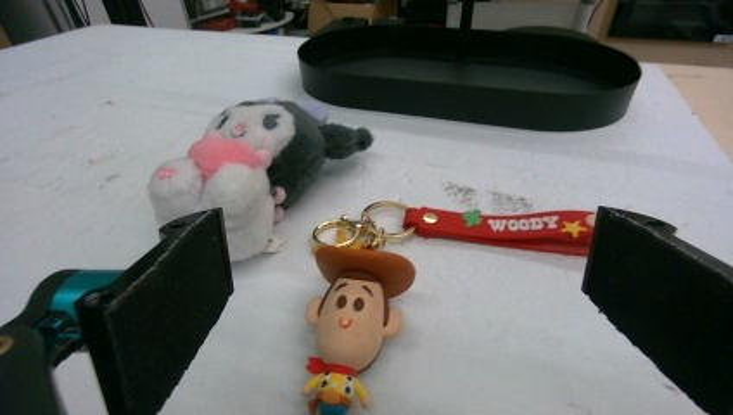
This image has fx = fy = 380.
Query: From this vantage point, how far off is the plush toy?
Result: 16.0 centimeters
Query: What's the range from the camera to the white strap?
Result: I don't see the white strap anywhere in the frame.
